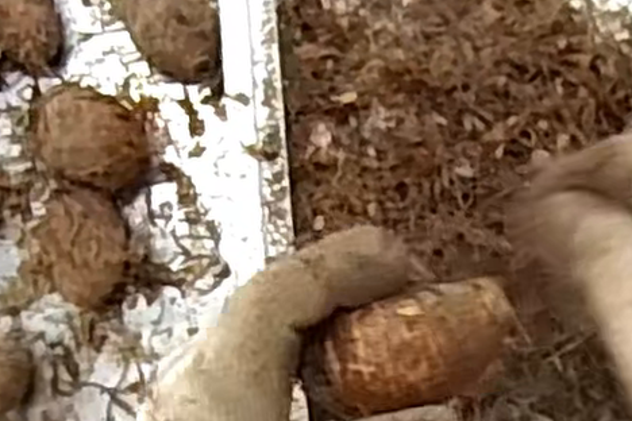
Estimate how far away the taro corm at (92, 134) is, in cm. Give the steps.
Endpoints: (32, 142), (152, 142)
Physical span ≈ 5.8 cm
Span in pixels = 152 − 32 = 120 px
Focal length ≈ 970 px
Depth = focal length × physical span ÷ span in pixels = 970 × 5.8 ÷ 120 = 46.9 cm
